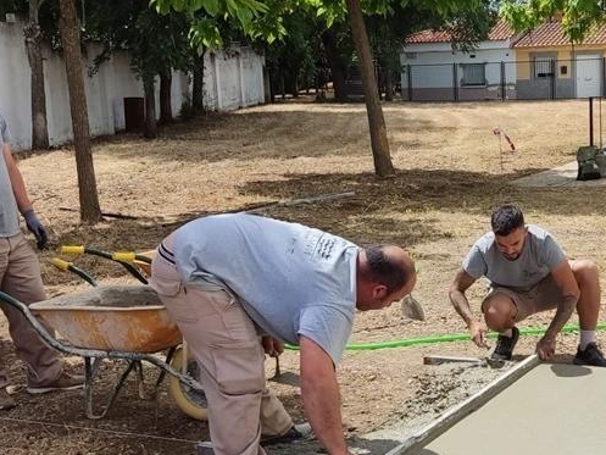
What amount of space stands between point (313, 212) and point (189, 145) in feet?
36.9

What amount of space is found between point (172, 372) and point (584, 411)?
1768 mm

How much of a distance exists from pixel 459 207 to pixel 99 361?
7899 millimetres

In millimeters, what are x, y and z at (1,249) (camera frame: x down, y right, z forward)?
(108, -1449, 5597)

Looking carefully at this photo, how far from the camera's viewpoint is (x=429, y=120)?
3015cm

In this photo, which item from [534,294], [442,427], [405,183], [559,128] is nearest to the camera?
[442,427]

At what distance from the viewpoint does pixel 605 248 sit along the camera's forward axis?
947 centimetres

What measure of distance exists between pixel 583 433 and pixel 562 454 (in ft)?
0.82

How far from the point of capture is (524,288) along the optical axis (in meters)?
5.54

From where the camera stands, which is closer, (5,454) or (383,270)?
(383,270)

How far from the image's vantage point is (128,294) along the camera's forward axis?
5.12m

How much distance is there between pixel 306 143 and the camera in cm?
2354

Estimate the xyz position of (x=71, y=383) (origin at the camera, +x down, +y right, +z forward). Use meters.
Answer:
(0.81, -1.18, 5.88)

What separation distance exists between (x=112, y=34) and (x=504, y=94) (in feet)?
81.4

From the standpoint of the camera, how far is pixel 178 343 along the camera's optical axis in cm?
486

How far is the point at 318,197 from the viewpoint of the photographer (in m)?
13.9

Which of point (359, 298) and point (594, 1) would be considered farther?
point (594, 1)

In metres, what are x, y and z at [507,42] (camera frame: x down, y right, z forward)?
(-8.33, 9.14, 48.07)

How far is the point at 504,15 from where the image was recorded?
18.7 metres

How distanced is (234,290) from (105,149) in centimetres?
1963

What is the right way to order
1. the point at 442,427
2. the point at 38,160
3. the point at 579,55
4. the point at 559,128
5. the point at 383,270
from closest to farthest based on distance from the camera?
the point at 383,270
the point at 442,427
the point at 38,160
the point at 559,128
the point at 579,55

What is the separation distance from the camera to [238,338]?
3.88 metres

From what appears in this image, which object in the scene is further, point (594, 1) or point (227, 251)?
point (594, 1)
